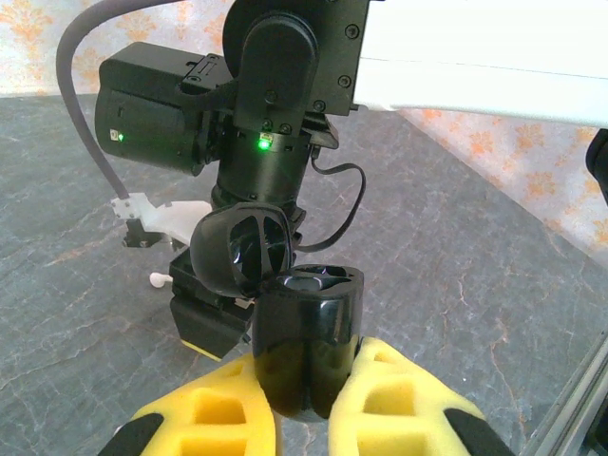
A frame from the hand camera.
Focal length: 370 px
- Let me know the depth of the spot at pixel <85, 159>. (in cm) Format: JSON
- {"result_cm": 47.1}
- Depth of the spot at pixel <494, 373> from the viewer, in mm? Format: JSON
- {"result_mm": 412}
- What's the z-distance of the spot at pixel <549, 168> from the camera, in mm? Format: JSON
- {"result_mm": 707}
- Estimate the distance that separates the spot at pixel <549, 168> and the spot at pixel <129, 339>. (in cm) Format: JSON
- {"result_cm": 76.4}
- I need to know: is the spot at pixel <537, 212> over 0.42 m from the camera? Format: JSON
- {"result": true}
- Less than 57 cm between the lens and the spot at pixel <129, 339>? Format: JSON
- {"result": true}
